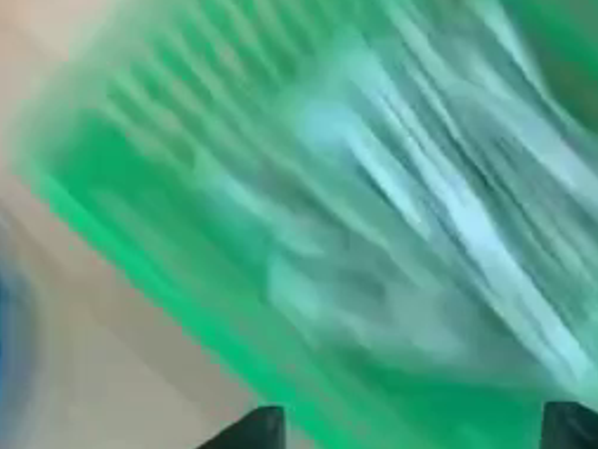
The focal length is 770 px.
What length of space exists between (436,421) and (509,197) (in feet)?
0.196

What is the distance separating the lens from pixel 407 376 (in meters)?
0.195

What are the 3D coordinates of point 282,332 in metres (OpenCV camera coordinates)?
(-0.004, 0.026, 0.182)

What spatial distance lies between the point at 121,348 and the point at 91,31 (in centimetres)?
8.9

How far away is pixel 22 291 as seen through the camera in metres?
0.217

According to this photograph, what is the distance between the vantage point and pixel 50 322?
21.7 cm

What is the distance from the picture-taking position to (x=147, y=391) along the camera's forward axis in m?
0.213

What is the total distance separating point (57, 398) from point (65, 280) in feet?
0.109

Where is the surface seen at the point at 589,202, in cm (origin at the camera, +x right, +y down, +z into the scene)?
(6.8, -0.5, 17.7)

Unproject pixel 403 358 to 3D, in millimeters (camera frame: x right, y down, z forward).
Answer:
(27, 34, 193)

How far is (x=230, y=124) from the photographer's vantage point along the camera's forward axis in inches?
7.73

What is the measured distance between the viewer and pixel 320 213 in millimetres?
193

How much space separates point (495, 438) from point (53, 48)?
16.2 cm

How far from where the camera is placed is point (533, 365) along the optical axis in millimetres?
184

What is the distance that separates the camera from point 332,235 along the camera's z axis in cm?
19.2

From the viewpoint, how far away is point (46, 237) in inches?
8.67

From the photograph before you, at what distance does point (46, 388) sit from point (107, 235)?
7.8 centimetres

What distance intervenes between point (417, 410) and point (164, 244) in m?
0.076
